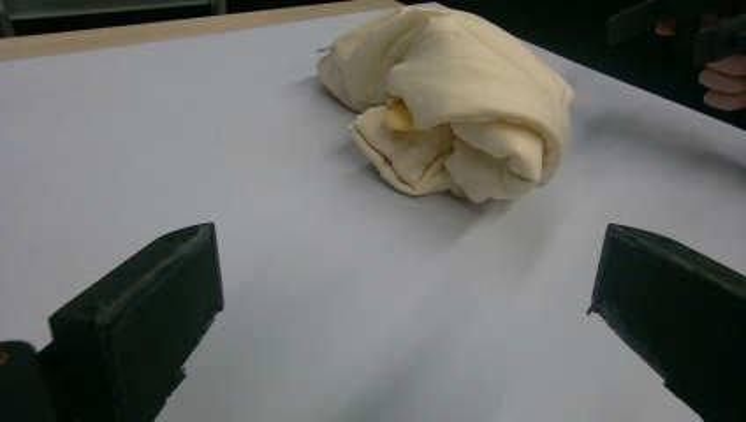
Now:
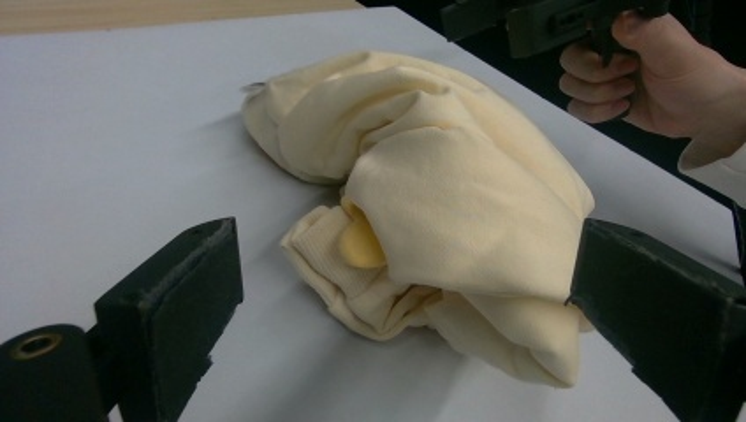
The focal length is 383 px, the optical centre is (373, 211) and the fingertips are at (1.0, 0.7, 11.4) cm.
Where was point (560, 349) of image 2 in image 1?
[523, 151]
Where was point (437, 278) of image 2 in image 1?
[441, 113]
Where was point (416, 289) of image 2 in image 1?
[439, 159]
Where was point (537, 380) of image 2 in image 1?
[517, 189]
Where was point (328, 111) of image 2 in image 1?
[374, 48]
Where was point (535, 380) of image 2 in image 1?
[516, 189]
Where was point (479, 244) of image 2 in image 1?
[465, 91]
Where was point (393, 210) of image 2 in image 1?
[414, 84]
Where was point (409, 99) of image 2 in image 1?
[423, 23]
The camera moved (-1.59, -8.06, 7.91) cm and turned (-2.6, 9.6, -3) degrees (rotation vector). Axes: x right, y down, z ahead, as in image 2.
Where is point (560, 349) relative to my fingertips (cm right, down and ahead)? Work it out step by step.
In image 1: (523, 151)
Lens distortion: small
With the camera's turn undone = (523, 151) rotated by (2.6, -9.6, 3) degrees = (457, 142)
Disparity in y = 142 − 349 = -207 px
Pixels from centre = 142 − 211 = -69 px
Depth = (focal length × move down − pixels from centre × move ahead) / disparity = (383 × (-8.06) − (-69) × 7.91) / (-207) = (-3086.98 − (-545.79)) / (-207) = -2541.19 / (-207) = 12.3 cm
Right of the camera = (x − centre x) × depth / focal length = (560 − 373) × 12.3 / 383 = 6.0 cm
Down from the camera = (y − centre y) × depth / focal length = (349 − 211) × 12.3 / 383 = 4.4 cm
Offset = (right, down, depth) − fingertips = (6.0, 4.4, 12.3) − (1.0, 0.7, 11.4) = (5.0, 3.7, 0.9) cm
Between the fingers? no
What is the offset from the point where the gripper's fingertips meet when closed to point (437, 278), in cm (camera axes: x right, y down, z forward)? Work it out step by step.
In image 1: (441, 113)
Lens distortion: small
With the camera's turn undone = (441, 113) rotated by (2.6, -9.6, 3) degrees = (382, 98)
Disparity in y = 98 − 278 = -180 px
Pixels from centre = 98 − 211 = -113 px
Depth = (focal length × move down − pixels from centre × move ahead) / disparity = (383 × (-8.06) − (-113) × 7.91) / (-180) = (-3086.98 − (-893.83)) / (-180) = -2193.15 / (-180) = 12.2 cm
Right of the camera = (x − centre x) × depth / focal length = (437 − 373) × 12.2 / 383 = 2.0 cm
Down from the camera = (y − centre y) × depth / focal length = (278 − 211) × 12.2 / 383 = 2.1 cm
Offset = (right, down, depth) − fingertips = (2.0, 2.1, 12.2) − (1.0, 0.7, 11.4) = (1.0, 1.4, 0.8) cm
Between the fingers? maybe
